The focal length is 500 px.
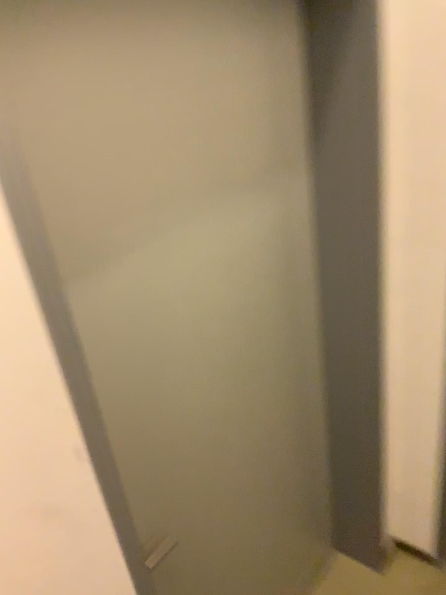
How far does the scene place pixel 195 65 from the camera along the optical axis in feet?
3.27

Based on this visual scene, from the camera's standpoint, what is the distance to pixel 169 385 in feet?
3.50

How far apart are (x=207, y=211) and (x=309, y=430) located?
1.03m

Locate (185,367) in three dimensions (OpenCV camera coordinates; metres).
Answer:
(-0.08, 0.17, 1.09)

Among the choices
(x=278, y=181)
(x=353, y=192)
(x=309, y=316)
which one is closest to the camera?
(x=278, y=181)

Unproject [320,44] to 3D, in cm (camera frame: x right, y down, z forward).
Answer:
(24, -60, 121)

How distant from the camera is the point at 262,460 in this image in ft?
4.46

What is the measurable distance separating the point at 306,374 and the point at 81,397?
111 cm

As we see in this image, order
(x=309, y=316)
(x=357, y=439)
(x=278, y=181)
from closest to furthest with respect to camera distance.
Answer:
(x=278, y=181) → (x=309, y=316) → (x=357, y=439)

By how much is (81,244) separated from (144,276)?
14 cm

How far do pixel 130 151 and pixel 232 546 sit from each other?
3.61ft

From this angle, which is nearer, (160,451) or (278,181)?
(160,451)

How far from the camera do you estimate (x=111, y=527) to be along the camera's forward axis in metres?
0.72

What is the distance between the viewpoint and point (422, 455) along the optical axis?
170 cm

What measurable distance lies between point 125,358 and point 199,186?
1.26 feet

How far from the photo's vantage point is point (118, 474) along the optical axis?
41.4 inches

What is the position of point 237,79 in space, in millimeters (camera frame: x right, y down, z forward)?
(32, -457, 1077)

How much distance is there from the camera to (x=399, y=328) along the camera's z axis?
1.52 m

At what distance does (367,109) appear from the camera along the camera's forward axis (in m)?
1.31

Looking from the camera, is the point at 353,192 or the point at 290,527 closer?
the point at 353,192

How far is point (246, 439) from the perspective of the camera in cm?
128

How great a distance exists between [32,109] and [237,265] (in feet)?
1.75

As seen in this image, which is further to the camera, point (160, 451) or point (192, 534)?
point (192, 534)
